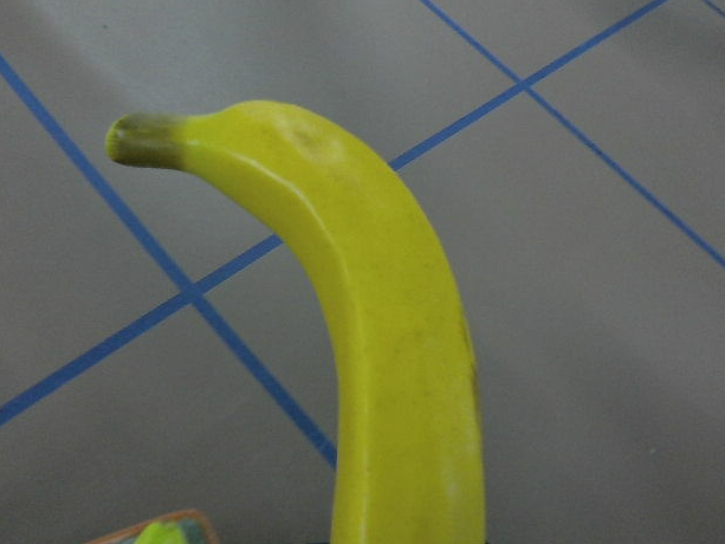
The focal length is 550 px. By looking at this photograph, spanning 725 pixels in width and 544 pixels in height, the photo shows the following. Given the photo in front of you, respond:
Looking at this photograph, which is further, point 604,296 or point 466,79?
point 466,79

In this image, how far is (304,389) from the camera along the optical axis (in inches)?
14.46

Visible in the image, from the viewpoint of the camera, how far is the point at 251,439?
0.345 metres

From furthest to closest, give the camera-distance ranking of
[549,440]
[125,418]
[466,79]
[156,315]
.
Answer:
1. [466,79]
2. [549,440]
3. [156,315]
4. [125,418]

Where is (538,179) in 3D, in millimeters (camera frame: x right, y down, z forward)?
(163, -86, 510)

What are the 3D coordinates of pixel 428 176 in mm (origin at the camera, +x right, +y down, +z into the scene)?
(58, -83, 479)

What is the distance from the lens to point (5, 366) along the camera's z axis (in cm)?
33.1

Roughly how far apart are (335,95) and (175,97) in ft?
0.453

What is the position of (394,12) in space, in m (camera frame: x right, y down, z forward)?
(0.033, -0.270, 0.571)

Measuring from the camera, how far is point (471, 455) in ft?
0.373

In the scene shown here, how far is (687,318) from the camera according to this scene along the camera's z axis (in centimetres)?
47.4

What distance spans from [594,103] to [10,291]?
1.830 feet

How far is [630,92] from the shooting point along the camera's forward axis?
0.605 meters

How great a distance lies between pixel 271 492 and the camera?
13.12 inches

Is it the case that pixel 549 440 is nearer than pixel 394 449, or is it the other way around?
pixel 394 449

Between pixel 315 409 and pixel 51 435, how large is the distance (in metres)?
0.157

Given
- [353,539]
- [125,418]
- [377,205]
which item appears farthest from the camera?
[125,418]

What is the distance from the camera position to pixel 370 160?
0.488 ft

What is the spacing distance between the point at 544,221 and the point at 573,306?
0.082m

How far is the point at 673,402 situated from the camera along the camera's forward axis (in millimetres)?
431

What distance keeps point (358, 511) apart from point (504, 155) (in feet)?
1.489

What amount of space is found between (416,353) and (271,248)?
305mm
